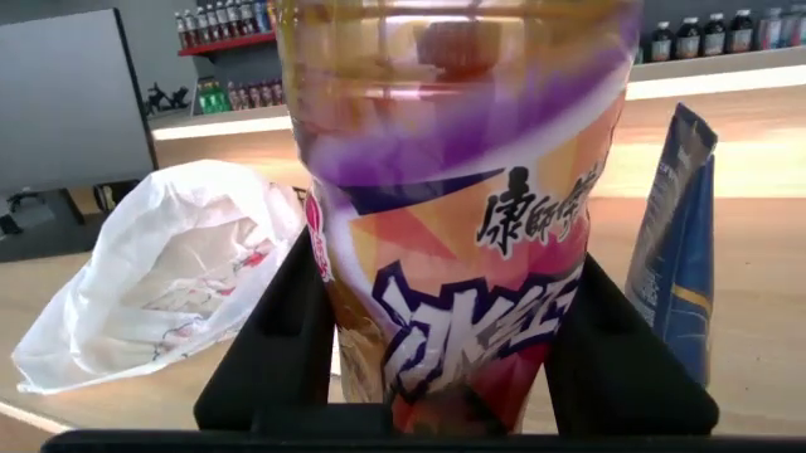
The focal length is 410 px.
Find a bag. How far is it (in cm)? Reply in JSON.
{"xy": [197, 237], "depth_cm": 62.8}
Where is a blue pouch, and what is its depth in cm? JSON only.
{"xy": [670, 277], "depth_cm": 21.8}
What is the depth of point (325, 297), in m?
0.090
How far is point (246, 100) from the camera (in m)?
2.060
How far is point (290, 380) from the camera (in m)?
0.069
